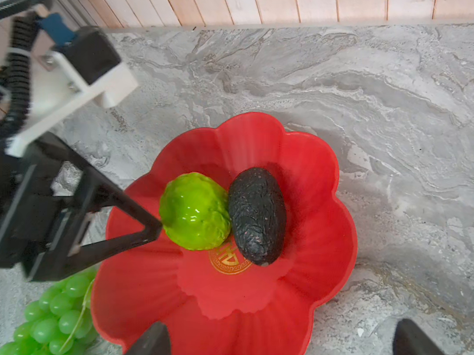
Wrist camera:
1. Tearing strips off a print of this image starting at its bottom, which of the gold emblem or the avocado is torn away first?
The gold emblem
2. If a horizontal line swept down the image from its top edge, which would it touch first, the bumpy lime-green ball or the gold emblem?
The bumpy lime-green ball
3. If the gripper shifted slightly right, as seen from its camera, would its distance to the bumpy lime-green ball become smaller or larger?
Larger
